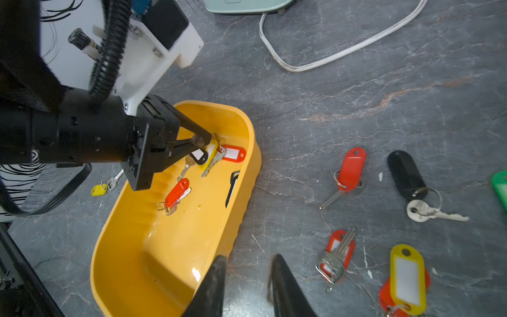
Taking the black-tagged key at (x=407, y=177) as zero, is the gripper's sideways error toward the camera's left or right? Left.
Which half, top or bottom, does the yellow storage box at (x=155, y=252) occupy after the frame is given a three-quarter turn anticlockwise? Top.
